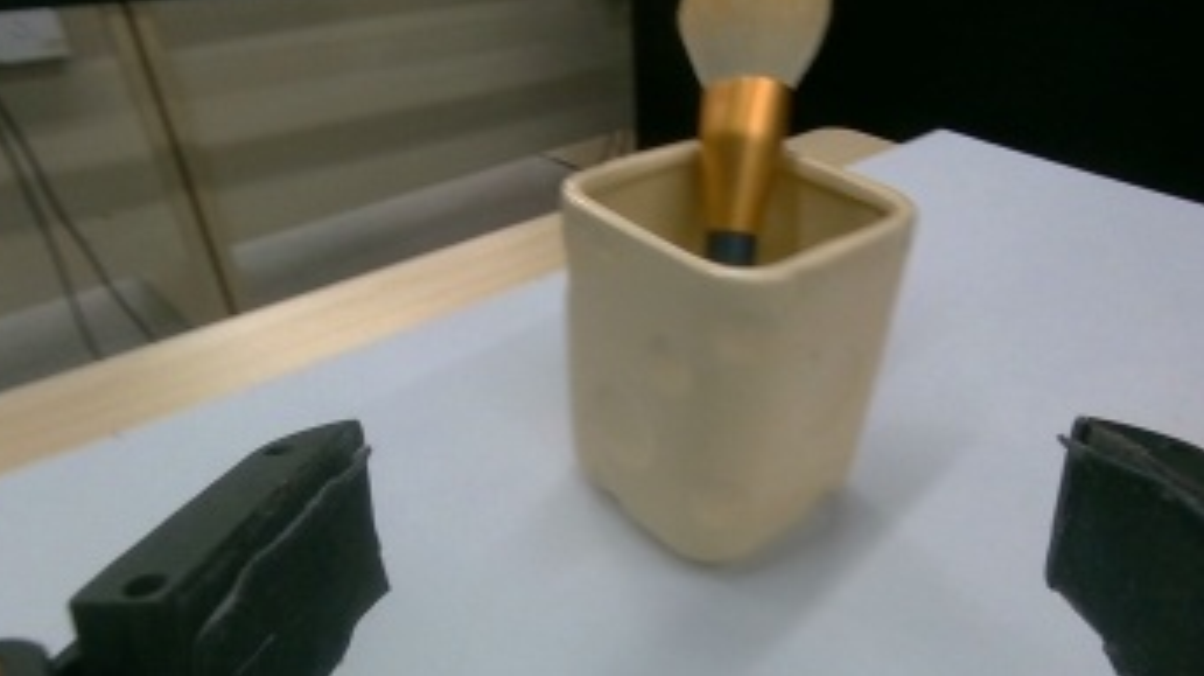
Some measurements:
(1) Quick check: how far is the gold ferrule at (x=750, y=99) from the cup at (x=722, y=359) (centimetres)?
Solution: 8.8
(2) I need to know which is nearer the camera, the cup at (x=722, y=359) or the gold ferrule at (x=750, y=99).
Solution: cup
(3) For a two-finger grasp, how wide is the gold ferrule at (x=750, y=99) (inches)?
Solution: 0.9
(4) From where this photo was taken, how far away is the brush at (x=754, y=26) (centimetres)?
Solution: 22.2
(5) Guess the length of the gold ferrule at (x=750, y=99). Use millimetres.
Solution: 45
